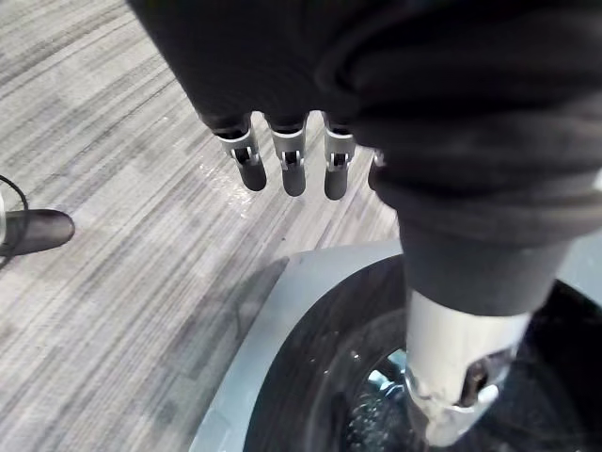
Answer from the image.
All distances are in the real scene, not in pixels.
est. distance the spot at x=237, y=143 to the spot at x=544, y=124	126 mm
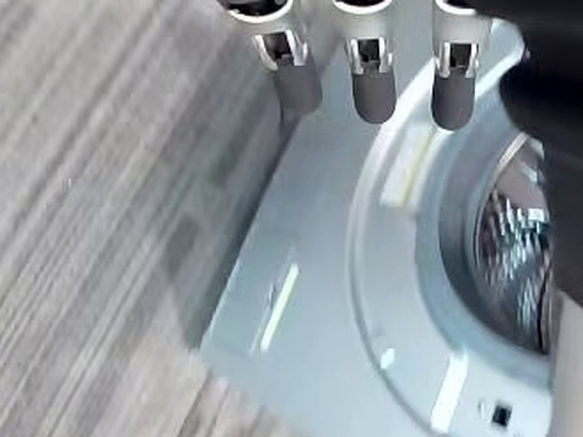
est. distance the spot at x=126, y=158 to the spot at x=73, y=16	150 mm
